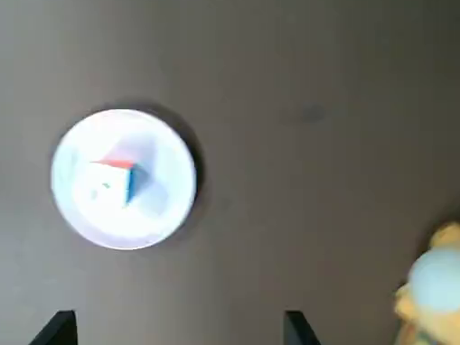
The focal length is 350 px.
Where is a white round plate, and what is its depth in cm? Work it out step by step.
Pixel: (165, 211)
Edge pixels: (51, 176), (203, 176)
Apparent size = 203 - 51 = 152 px
Actual size ≈ 20.4 cm
Distance = focal length · actual size / apparent size = 350 · 20.4 / 152 = 47.0 cm
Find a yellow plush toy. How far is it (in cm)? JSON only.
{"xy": [446, 306], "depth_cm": 38.7}
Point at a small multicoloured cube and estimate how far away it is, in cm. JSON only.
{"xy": [116, 181], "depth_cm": 42.4}
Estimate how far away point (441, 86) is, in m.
0.452
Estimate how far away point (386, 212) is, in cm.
48.2
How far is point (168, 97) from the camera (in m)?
0.455
